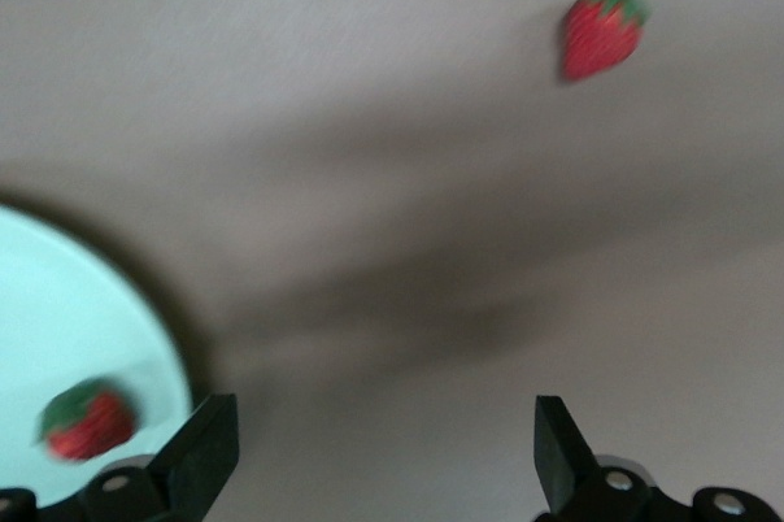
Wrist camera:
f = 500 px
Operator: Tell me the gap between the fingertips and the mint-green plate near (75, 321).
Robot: Approx. 16.1 cm
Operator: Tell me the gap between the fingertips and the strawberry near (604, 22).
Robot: Approx. 17.1 cm
